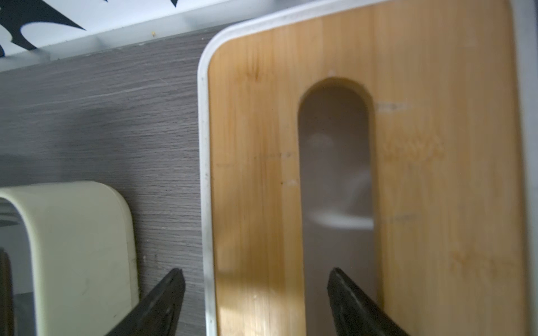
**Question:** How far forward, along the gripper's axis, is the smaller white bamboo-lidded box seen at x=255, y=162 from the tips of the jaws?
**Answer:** Roughly 0.012 metres.

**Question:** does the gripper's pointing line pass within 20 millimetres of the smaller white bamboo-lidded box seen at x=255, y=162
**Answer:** Nope.

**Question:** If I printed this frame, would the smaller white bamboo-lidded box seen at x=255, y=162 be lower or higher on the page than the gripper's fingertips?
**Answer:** Higher.

